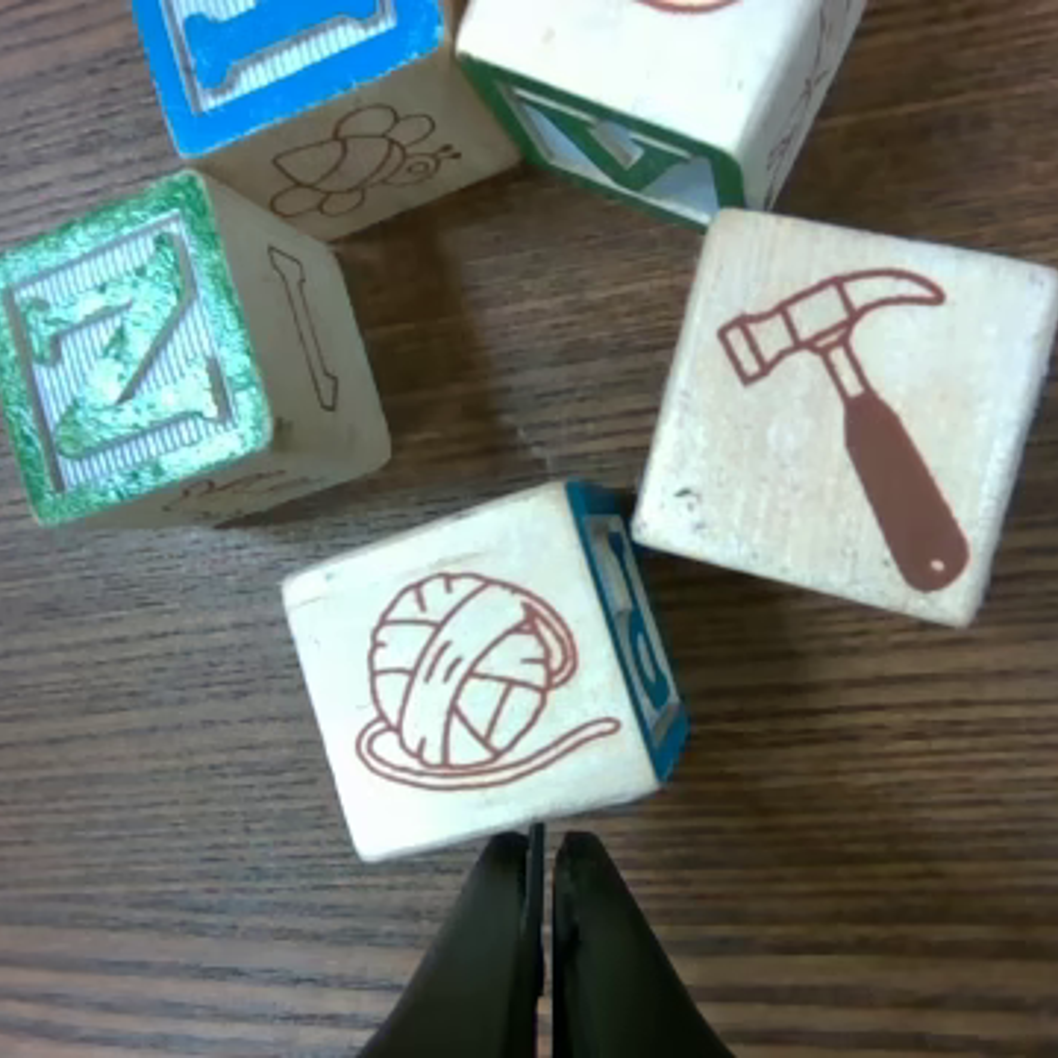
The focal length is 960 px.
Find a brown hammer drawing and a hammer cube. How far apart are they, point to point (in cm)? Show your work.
Brown hammer drawing: pixel (806, 324), depth ≈ 8.0 cm
Hammer cube: pixel (865, 339), depth ≈ 7.9 cm
Difference in the image plane ≈ 0.5 cm
Depth difference = 8.0 - 7.9 = 0.1 cm
Total distance = √(difference in the image plane² + depth difference²) = √(0.5² + 0.1²) = 0.5 cm
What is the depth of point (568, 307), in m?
0.116
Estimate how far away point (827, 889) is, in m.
0.109
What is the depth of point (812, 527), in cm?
8.0
